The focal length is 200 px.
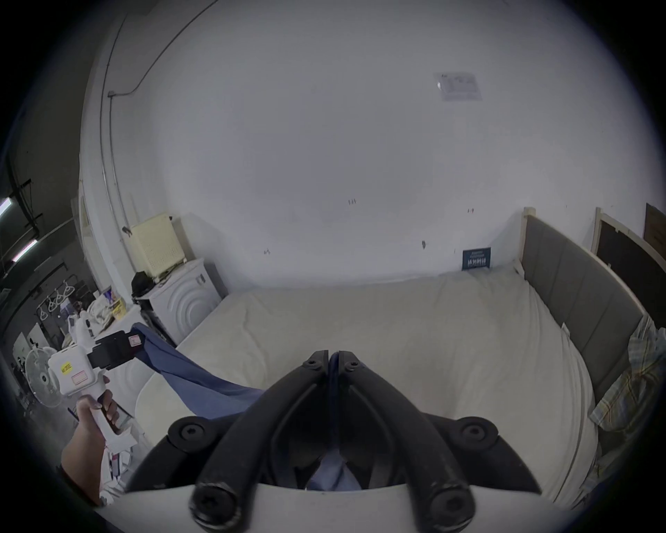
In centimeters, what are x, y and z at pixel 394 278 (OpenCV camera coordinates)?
(36.1, 6.5, 111.1)

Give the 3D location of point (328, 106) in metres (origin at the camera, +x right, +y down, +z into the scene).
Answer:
(-0.021, -0.799, 0.771)

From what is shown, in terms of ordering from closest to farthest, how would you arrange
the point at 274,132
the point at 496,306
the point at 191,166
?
the point at 496,306
the point at 274,132
the point at 191,166

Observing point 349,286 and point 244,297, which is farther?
point 244,297

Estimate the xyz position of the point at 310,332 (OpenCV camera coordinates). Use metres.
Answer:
(-0.098, 0.297, 0.852)

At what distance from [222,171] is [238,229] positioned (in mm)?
428

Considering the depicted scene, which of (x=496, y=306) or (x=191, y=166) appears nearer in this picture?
(x=496, y=306)

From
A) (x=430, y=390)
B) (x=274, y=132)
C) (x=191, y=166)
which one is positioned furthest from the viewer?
(x=191, y=166)

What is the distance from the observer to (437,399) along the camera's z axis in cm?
43.6

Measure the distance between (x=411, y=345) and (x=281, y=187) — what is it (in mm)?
1030

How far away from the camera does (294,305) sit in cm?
108.4

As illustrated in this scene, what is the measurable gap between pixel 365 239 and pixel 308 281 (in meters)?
0.492

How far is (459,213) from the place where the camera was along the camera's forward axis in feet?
2.776

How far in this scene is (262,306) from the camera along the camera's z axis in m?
1.153

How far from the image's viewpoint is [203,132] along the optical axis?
983mm

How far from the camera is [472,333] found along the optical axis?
58.5 cm

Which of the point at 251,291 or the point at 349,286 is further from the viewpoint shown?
the point at 251,291

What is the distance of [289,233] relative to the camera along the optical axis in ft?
3.872

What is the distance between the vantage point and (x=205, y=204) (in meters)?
1.265

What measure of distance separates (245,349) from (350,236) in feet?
2.616

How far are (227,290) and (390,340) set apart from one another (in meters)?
1.517

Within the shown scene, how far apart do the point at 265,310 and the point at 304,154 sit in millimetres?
904

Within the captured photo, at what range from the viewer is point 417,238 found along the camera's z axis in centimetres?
97.6
